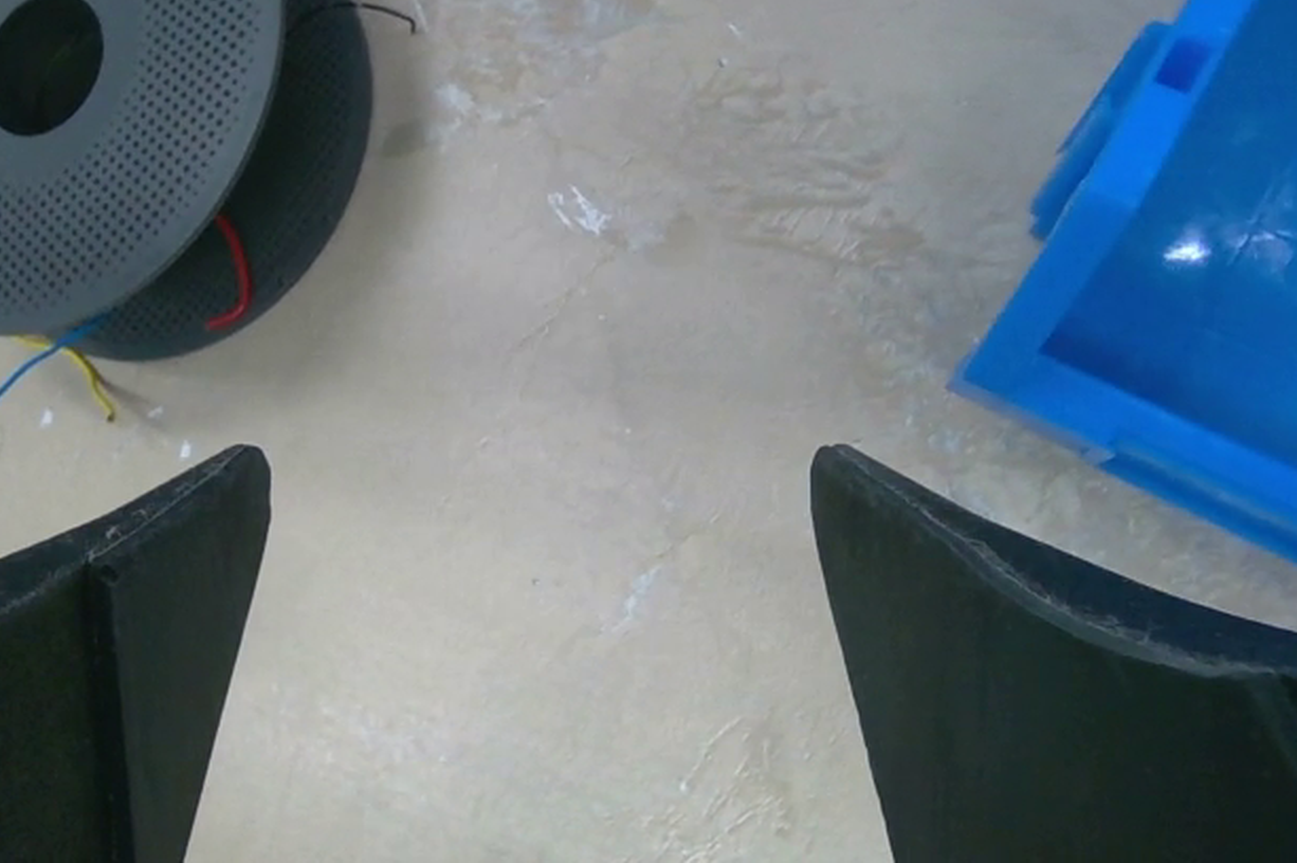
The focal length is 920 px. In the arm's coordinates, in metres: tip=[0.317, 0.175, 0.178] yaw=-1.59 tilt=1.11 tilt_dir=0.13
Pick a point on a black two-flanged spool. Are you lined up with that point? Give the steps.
Black two-flanged spool: pixel (98, 111)
Where the gripper would land if it went straight down: (688, 507)
Gap right in the image ≈ -0.189 m
Gap up in the image ≈ 0.134 m
Image right, in the arm's axes = (cos(yaw), sin(yaw)) = (cos(-1.59), sin(-1.59)) = (-0.019, -1.000)
Image up, in the arm's axes = (-sin(yaw), cos(yaw)) = (1.000, -0.019)
Move = gap right * image right + gap up * image up = -0.189 * (-0.019, -1.000) + 0.134 * (1.000, -0.019) = (0.138, 0.186) m
New position = tip + move = (0.317, 0.175) + (0.138, 0.186) = (0.455, 0.361) m
Distance to move = sqrt(0.138^2 + 0.186^2) = 0.232 m
Lined up (within 0.02 m)? 0.232 >= 0.02, so no
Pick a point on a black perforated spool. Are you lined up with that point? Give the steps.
Black perforated spool: pixel (297, 180)
Where the gripper would land if it went straight down: (688, 507)
Gap right in the image ≈ -0.150 m
Gap up in the image ≈ 0.129 m
Image right, in the arm's axes = (cos(yaw), sin(yaw)) = (cos(-1.59), sin(-1.59)) = (-0.019, -1.000)
Image up, in the arm's axes = (-sin(yaw), cos(yaw)) = (1.000, -0.019)
Move = gap right * image right + gap up * image up = -0.150 * (-0.019, -1.000) + 0.129 * (1.000, -0.019) = (0.132, 0.148) m
New position = tip + move = (0.317, 0.175) + (0.132, 0.148) = (0.449, 0.323) m
Distance to move = sqrt(0.132^2 + 0.148^2) = 0.198 m
Lined up (within 0.02 m)? 0.198 >= 0.02, so no
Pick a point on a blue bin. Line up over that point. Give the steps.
Blue bin: pixel (1207, 343)
Where the gripper would land if it went straight down: (688, 507)
Gap right in the image ≈ 0.156 m
Gap up in the image ≈ 0.046 m
Image right, in the arm's axes = (cos(yaw), sin(yaw)) = (cos(-1.59), sin(-1.59)) = (-0.019, -1.000)
Image up, in the arm's axes = (-sin(yaw), cos(yaw)) = (1.000, -0.019)
Move = gap right * image right + gap up * image up = 0.156 * (-0.019, -1.000) + 0.046 * (1.000, -0.019) = (0.043, -0.157) m
New position = tip + move = (0.317, 0.175) + (0.043, -0.157) = (0.360, 0.018) m
Distance to move = sqrt(0.043^2 + (-0.157)^2) = 0.163 m
Lined up already (within 0.02 m)? 0.163 >= 0.02, so no
